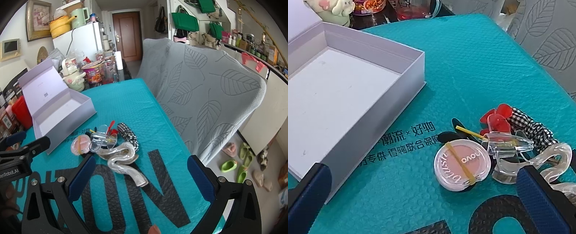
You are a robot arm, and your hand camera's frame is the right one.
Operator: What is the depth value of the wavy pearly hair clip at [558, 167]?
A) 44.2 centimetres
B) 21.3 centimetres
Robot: B
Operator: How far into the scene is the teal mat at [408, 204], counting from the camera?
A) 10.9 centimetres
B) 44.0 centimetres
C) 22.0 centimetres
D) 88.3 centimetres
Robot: C
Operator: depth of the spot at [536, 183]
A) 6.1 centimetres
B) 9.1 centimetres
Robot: B
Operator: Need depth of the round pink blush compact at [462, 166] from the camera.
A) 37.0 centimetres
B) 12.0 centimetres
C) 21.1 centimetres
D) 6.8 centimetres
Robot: C
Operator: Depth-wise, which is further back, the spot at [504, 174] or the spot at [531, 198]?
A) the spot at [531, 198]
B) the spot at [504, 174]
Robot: B
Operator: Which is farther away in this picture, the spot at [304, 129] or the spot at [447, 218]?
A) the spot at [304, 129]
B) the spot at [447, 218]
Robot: A
